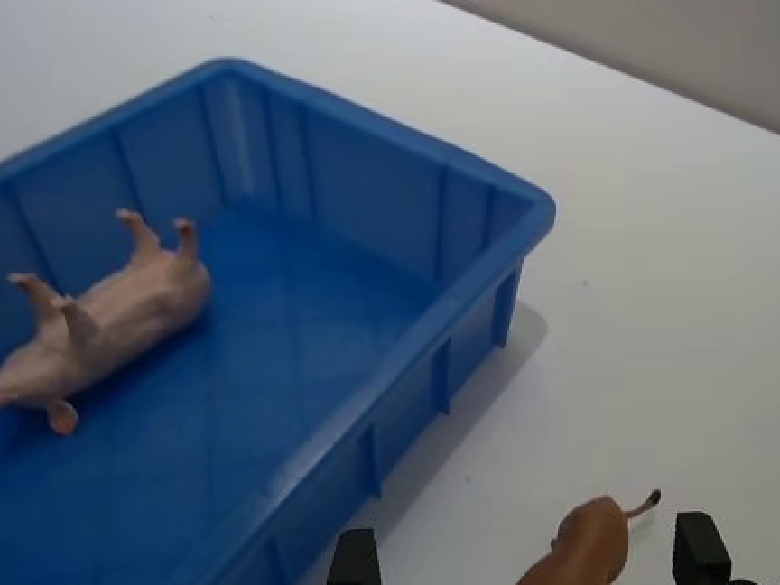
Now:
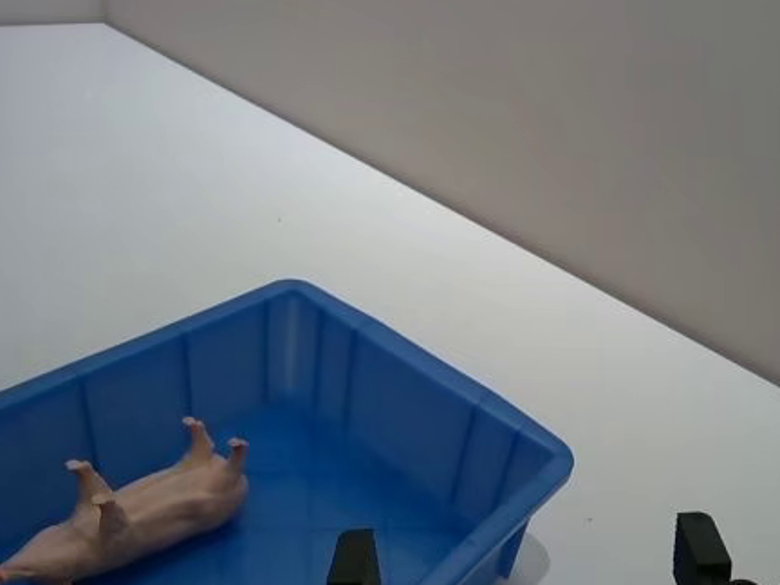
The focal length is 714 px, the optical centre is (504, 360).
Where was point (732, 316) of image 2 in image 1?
[721, 61]
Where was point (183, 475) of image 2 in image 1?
[139, 273]
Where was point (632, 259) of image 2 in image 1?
[607, 11]
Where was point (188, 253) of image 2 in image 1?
[116, 64]
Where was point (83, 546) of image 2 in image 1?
[61, 359]
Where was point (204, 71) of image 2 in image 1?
out of view
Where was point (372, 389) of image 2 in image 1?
[334, 168]
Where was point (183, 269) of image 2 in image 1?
[113, 82]
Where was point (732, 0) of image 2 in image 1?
out of view
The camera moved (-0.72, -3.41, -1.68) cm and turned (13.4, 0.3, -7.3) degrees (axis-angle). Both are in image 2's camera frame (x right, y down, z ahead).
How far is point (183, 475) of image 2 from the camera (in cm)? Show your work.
Same point in image 1: (139, 273)
Lens distortion: small
Corrected for the turn = (139, 273) rotated by (-13.4, -0.3, 7.3) degrees = (141, 394)
Shift in y = 394 - 475 = -81 px
Pixels from centre = 394 - 360 = 34 px
Depth = (focal length * move down - pixels from centre * move ahead) / shift = (714 * (-3.41) - 34 * (-1.68)) / (-81) = (-2434.74 - (-57.12)) / (-81) = -2377.62 / (-81) = 29.4 cm
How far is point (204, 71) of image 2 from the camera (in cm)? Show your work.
Same point in image 1: out of view, so can't triangulate
Estimated depth ~ 76.4 cm
